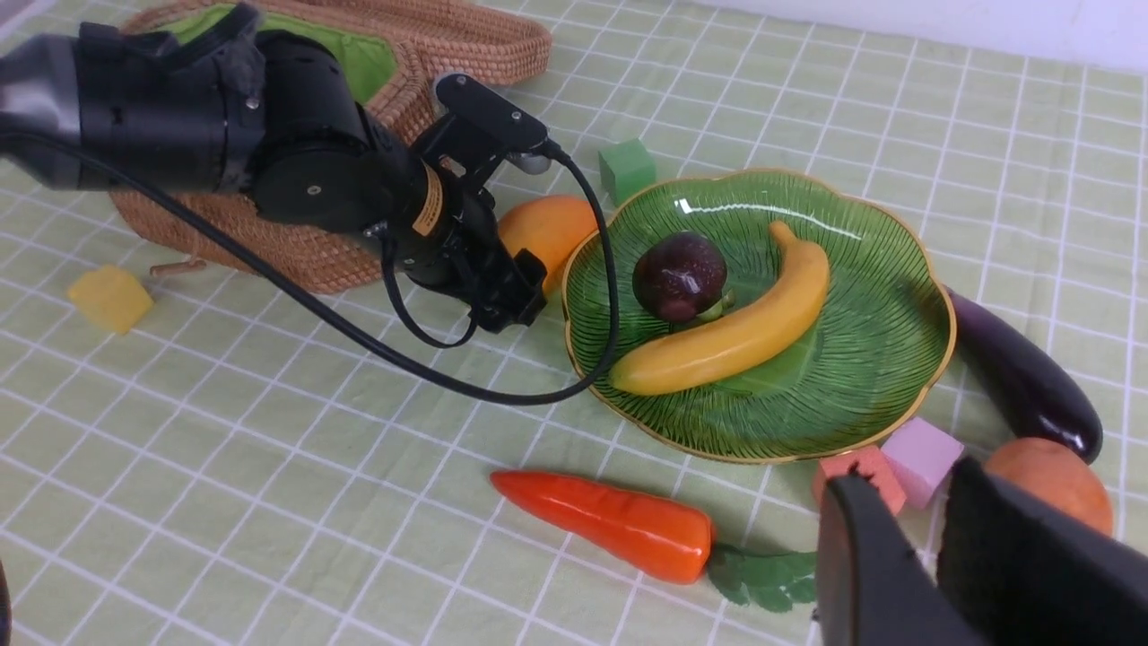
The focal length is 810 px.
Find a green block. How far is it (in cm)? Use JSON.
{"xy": [628, 167], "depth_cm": 63.7}
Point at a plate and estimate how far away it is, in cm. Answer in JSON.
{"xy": [827, 397], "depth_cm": 52.9}
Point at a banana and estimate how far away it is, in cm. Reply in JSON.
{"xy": [700, 355], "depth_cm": 49.9}
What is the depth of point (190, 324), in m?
0.61
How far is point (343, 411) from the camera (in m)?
0.55
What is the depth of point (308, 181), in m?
0.36
